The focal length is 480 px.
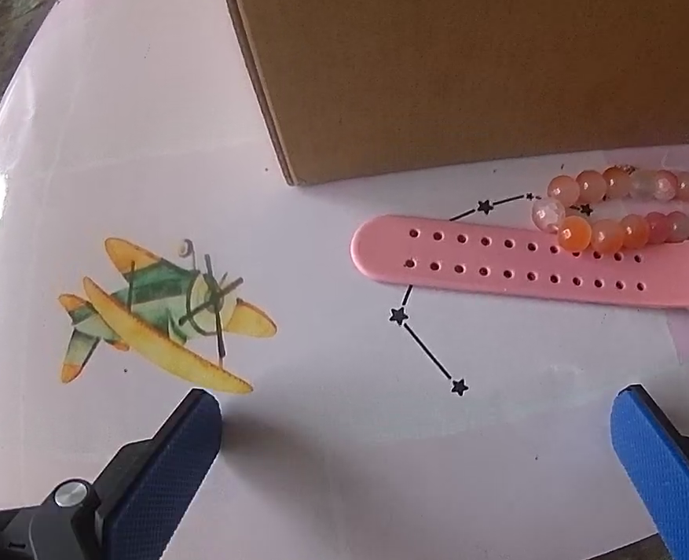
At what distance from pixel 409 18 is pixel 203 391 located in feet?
0.327

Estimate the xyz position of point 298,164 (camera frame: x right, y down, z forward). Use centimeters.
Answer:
(-1.4, -3.3, 13.6)

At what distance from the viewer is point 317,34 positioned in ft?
0.322

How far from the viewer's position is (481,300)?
0.413 ft

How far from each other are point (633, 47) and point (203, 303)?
0.140 m

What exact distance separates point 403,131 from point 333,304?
2.02 inches

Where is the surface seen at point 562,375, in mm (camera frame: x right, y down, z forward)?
(56, 26, 115)

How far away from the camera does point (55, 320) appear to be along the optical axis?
0.445 ft

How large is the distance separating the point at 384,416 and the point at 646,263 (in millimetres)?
87

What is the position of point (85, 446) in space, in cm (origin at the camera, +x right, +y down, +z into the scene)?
(-7.6, 4.8, 11.9)

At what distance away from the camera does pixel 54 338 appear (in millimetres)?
133

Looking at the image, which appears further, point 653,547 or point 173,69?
point 173,69

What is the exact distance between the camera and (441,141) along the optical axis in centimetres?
13.4

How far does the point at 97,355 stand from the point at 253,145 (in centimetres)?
8.3

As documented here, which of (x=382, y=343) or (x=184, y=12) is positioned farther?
(x=184, y=12)

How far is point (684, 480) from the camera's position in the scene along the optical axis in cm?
6.5

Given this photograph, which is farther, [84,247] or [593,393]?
[84,247]

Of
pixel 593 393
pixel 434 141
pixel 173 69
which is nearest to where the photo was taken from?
pixel 593 393

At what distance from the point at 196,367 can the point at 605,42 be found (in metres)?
0.140

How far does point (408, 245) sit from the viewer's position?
133 millimetres

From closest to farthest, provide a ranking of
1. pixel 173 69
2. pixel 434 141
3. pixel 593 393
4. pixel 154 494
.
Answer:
1. pixel 154 494
2. pixel 593 393
3. pixel 434 141
4. pixel 173 69

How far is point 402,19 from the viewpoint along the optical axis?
0.319ft

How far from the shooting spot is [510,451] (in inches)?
4.31
